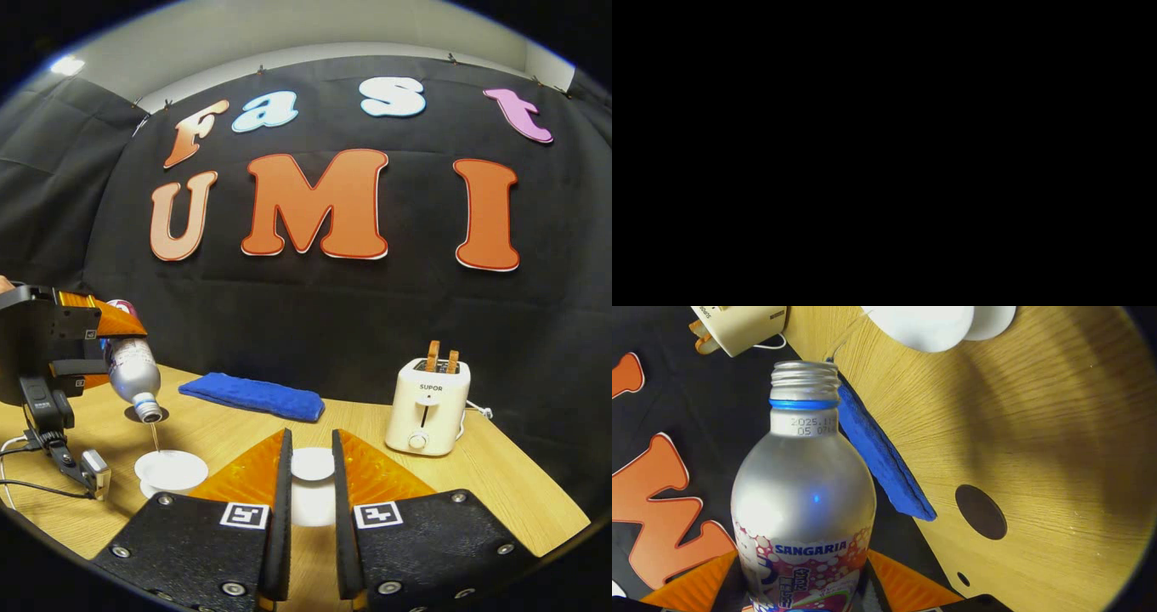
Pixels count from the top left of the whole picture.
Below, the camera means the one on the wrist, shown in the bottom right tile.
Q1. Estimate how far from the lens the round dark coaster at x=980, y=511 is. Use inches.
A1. It's 12.2 inches away.

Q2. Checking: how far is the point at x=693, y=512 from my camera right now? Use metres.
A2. I'd estimate 0.375 metres.

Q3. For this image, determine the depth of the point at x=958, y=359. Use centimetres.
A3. Roughly 19.2 centimetres from the viewpoint.

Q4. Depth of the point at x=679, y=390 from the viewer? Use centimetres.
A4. The point at x=679, y=390 sits about 40.0 centimetres away.

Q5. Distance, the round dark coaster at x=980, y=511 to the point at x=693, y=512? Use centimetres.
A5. 51.7 centimetres or so.

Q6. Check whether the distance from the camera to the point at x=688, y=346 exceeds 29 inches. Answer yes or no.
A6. no

